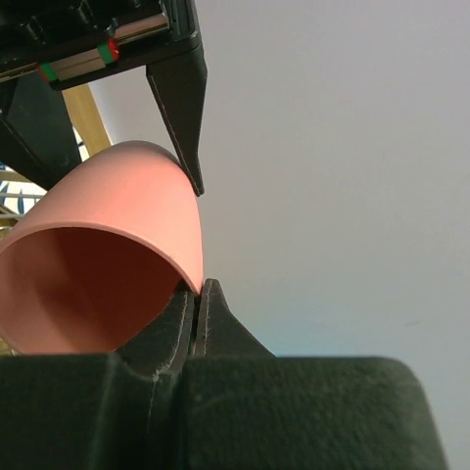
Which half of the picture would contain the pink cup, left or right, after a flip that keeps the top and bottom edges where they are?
Right.
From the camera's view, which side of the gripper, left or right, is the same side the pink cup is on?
Left.
